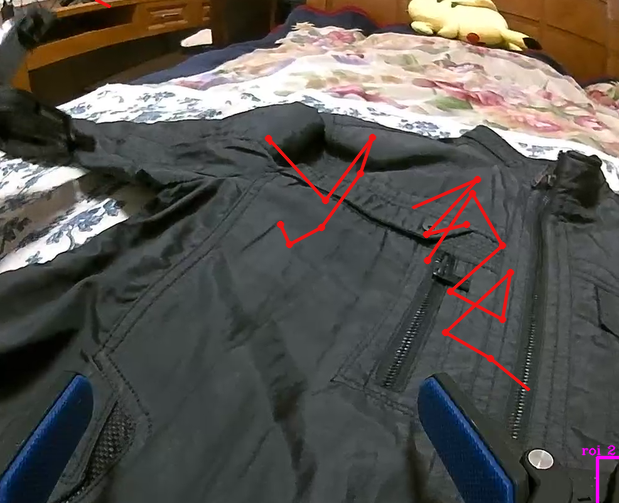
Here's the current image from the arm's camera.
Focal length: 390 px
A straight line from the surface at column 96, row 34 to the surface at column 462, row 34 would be 1.33 metres long.
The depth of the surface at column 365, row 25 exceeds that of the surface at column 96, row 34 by 0.36 metres.
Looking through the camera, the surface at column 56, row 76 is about 1.01 metres away.
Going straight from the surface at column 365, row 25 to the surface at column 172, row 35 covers 0.83 metres.
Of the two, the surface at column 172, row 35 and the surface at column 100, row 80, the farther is the surface at column 172, row 35.
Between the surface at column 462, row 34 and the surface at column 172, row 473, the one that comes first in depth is the surface at column 172, row 473.
